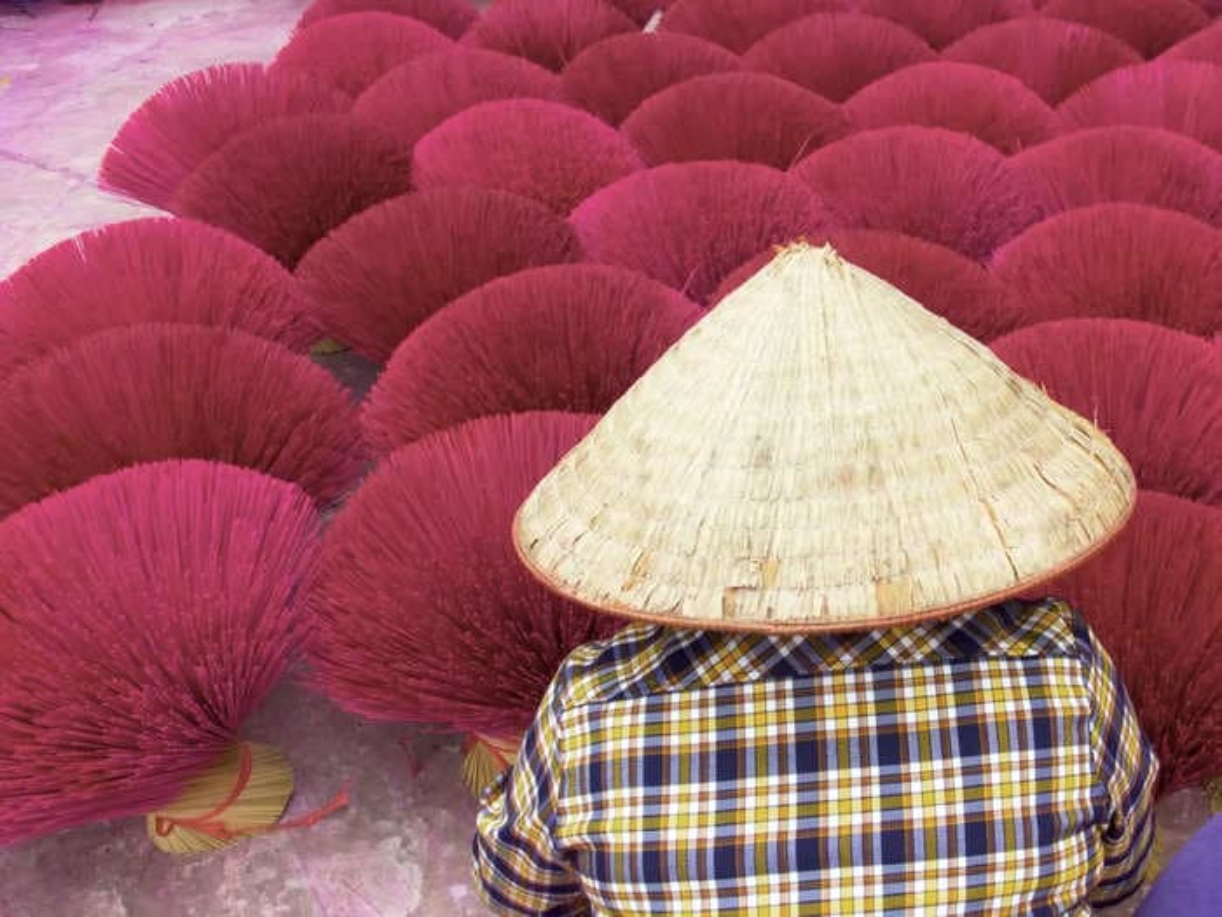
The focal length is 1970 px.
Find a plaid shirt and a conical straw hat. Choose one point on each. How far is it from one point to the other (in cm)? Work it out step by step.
Plaid shirt: pixel (830, 772), depth ≈ 141.4 cm
Conical straw hat: pixel (823, 468), depth ≈ 132.2 cm
Offset in the image plane ≈ 21.9 cm
Depth offset = 141.4 − 132.2 = 9.2 cm
Straight-line distance = √(offset in the image plane² + depth offset²) = √(21.9² + 9.2²) = 23.8 cm
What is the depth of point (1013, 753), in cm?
142.0
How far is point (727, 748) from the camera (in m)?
1.42
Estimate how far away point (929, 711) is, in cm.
141.4
